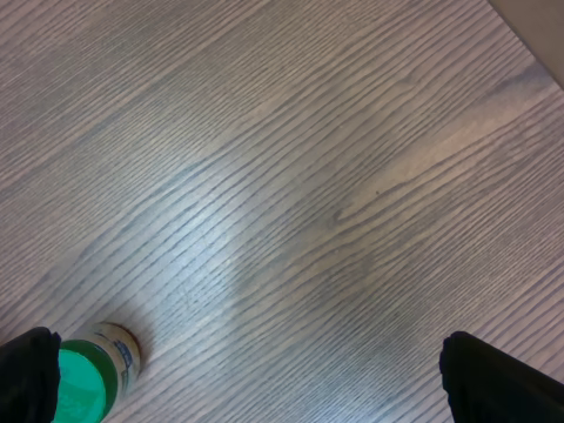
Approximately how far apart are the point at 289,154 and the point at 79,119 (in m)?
0.20

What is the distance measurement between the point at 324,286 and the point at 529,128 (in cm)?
25.3

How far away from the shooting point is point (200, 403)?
342 mm

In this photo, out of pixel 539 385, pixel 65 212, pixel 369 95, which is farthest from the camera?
pixel 369 95

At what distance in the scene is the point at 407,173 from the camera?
37.1cm

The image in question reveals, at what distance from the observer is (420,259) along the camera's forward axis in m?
0.37

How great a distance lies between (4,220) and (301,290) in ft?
0.93

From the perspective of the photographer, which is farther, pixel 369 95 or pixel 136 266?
pixel 369 95

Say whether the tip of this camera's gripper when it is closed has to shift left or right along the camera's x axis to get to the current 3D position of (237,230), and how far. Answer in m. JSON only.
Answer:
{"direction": "left", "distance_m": 0.036}

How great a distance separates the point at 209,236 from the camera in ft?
1.16

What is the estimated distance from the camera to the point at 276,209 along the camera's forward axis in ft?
1.18

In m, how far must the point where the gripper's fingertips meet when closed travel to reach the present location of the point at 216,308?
0.27

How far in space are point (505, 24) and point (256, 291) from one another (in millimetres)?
362

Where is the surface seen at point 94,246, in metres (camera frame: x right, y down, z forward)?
(-0.174, 0.032, 0.343)

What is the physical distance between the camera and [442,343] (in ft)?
1.19

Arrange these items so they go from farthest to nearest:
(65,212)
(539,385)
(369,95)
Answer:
(369,95) → (65,212) → (539,385)

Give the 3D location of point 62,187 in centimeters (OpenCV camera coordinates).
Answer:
(-20.6, -2.3, 34.5)

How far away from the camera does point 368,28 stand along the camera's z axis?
0.38 metres

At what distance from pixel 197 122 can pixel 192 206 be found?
80 millimetres

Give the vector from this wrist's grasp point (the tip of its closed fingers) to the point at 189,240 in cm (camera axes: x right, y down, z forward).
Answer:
(-8.0, -0.8, 25.6)

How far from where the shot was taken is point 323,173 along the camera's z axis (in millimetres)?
365

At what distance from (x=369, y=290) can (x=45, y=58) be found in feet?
1.25

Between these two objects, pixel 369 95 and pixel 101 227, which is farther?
pixel 369 95

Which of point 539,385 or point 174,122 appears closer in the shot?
point 539,385

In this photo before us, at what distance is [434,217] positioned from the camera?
0.37m

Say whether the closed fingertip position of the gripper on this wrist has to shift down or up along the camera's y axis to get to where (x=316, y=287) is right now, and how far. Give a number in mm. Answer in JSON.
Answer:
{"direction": "down", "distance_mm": 36}

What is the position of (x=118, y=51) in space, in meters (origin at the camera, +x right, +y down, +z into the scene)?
(-0.159, -0.155, 0.358)
